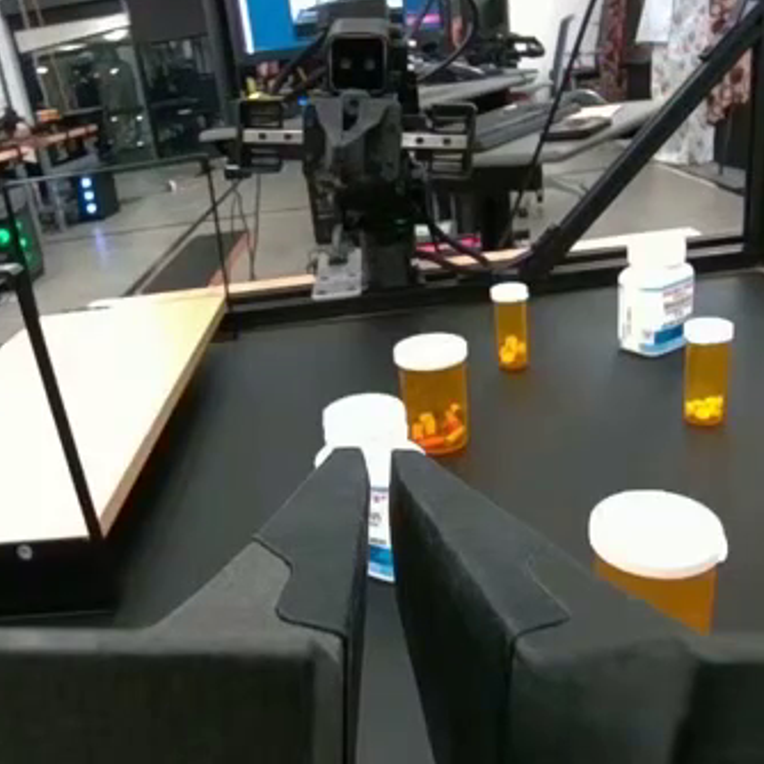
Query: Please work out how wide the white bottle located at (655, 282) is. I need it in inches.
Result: 2.0in
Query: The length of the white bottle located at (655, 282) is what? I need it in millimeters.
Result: 87mm
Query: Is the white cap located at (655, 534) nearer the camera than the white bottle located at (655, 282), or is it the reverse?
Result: the white cap
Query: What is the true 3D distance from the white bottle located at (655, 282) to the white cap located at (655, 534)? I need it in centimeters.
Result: 32.1cm
